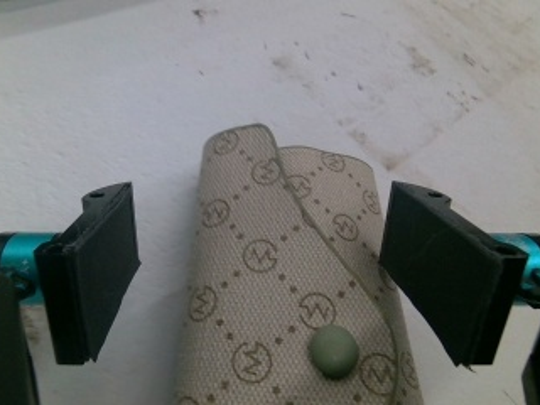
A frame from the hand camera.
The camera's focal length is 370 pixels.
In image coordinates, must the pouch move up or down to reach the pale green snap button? Down.
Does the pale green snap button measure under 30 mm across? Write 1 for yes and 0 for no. 1
